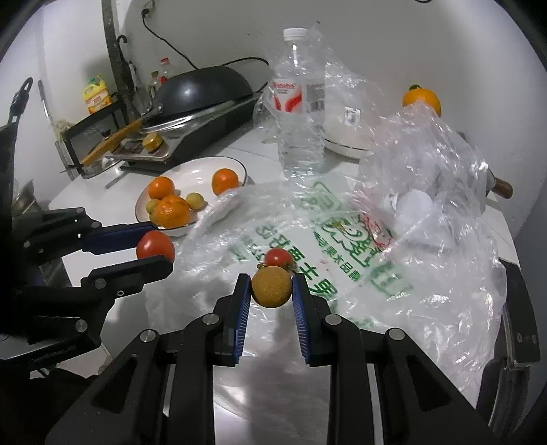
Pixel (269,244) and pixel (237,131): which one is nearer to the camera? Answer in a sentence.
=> Pretty sure it's pixel (269,244).
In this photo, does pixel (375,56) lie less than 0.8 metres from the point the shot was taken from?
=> yes
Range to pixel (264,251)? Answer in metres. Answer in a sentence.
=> That's 0.229 metres.
